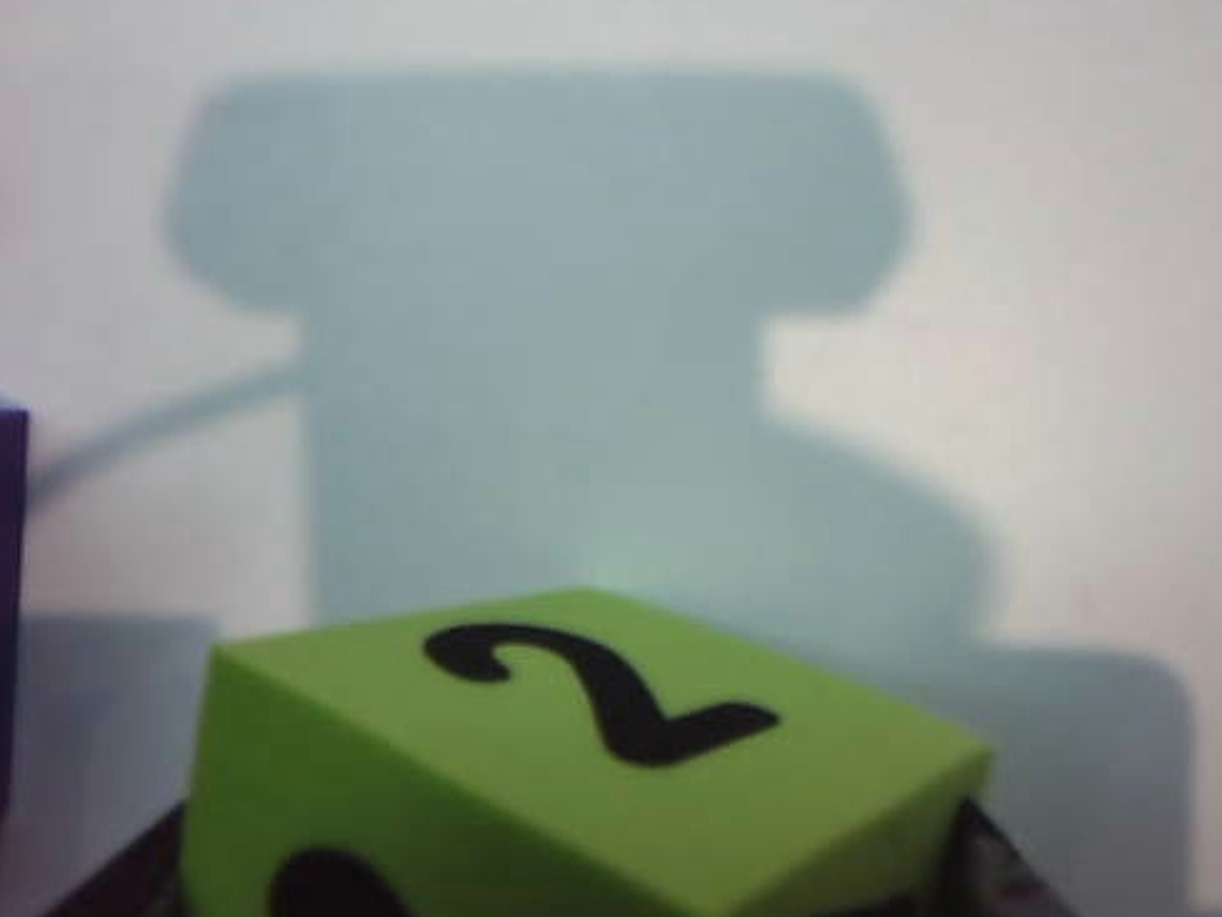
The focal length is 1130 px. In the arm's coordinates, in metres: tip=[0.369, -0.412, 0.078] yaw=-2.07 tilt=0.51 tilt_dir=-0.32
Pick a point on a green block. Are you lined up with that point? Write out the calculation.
Green block: at (578, 785)
Going straight down, the gripper lands at: (580, 842)
Error right in the picture: about 0.004 m
Error up in the picture: about 0.012 m
Picture right, in the arm's axes = (cos(yaw), sin(yaw)) = (cos(-2.07), sin(-2.07)) = (-0.479, -0.878)
Picture up, in the arm's axes = (-sin(yaw), cos(yaw)) = (0.878, -0.479)
Move = error right * picture right + error up * picture up = 0.004 * (-0.479, -0.878) + 0.012 * (0.878, -0.479) = (0.009, -0.009) m
Target = tip + move = (0.369, -0.412) + (0.009, -0.009) = (0.378, -0.421) m
Length of the move = sqrt(0.009^2 + (-0.009)^2) = 0.013 m
Lined up (within 0.02 m)? 0.013 < 0.02, so yes
